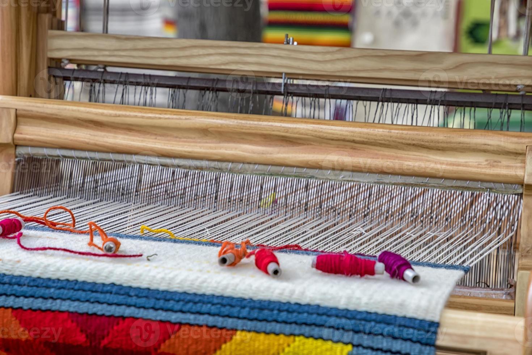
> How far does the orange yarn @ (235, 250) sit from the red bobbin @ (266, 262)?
0.05 m.
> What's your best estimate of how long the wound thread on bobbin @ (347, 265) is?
0.10 m.
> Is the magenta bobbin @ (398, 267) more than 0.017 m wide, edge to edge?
Yes.
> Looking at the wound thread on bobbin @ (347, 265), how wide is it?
0.03 m.
